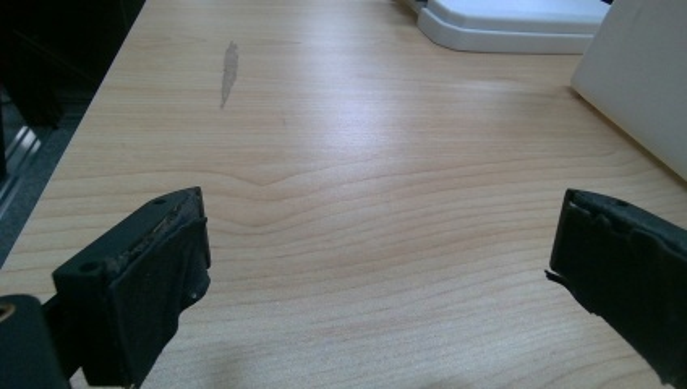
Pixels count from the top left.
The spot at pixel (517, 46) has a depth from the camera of 374mm.
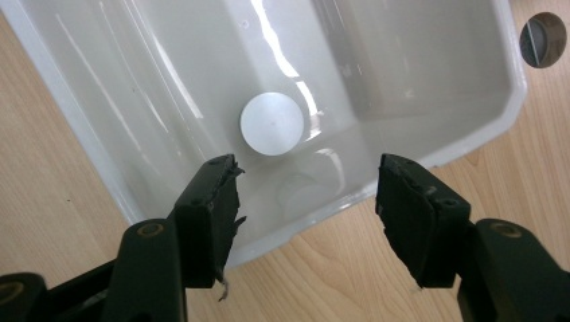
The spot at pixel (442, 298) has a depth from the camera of 293mm.
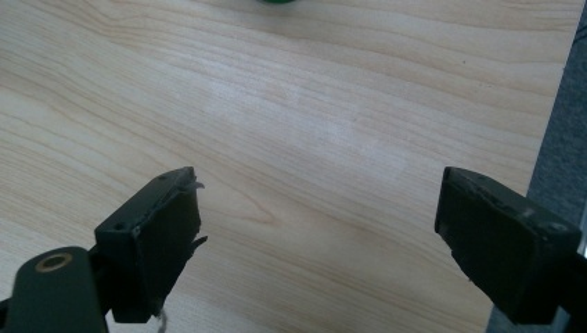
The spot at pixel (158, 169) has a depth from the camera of 133mm.
